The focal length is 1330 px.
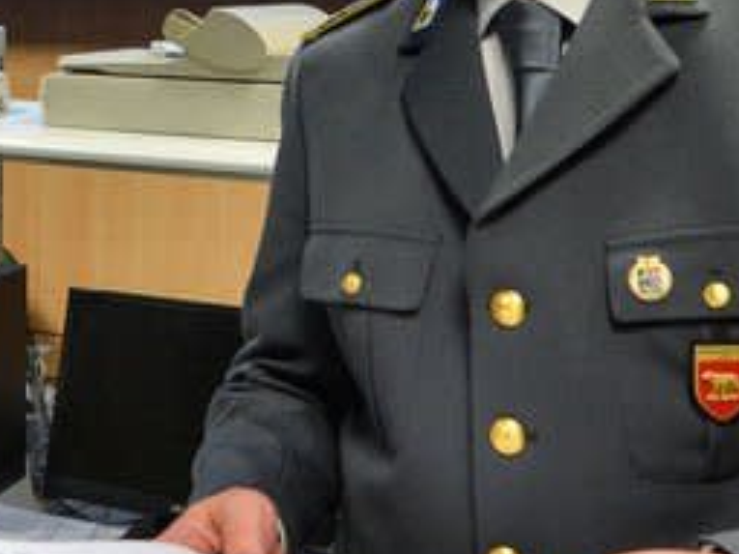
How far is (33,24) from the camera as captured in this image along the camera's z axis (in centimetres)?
328

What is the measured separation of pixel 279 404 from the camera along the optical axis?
1081mm

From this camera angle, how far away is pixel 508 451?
3.02ft

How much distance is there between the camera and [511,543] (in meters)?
0.93

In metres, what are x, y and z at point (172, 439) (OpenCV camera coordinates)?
(-0.27, 0.22, 1.85)

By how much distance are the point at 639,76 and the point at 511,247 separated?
0.14 metres

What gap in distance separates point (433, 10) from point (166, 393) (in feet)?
3.18

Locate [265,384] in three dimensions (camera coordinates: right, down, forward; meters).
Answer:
(-0.09, 0.09, 1.11)

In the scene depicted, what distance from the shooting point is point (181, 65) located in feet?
5.48

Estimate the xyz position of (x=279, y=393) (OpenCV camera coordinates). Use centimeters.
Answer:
(-7, 9, 110)

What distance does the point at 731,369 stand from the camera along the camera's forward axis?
897 mm

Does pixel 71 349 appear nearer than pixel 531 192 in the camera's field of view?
No

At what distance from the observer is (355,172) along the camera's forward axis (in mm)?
1020

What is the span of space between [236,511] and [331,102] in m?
0.33

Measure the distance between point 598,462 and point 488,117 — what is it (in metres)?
0.25

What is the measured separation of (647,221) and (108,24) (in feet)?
8.32

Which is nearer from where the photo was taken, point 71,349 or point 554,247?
point 554,247

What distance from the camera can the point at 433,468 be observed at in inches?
37.4

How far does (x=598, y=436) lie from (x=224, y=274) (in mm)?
2345

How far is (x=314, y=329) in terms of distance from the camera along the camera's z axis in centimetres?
109

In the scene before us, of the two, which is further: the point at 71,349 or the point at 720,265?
the point at 71,349
